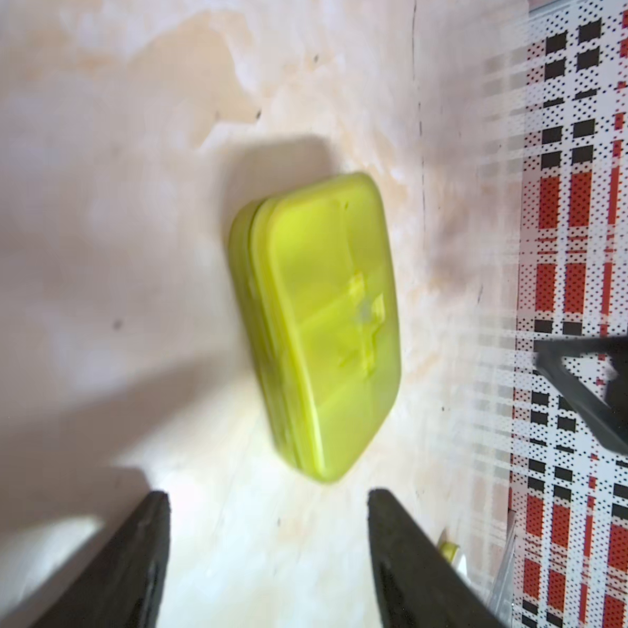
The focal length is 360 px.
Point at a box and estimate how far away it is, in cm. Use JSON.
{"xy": [320, 325], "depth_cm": 11.5}
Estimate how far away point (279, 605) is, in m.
0.140
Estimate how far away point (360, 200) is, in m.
0.124
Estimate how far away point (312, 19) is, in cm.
13.4
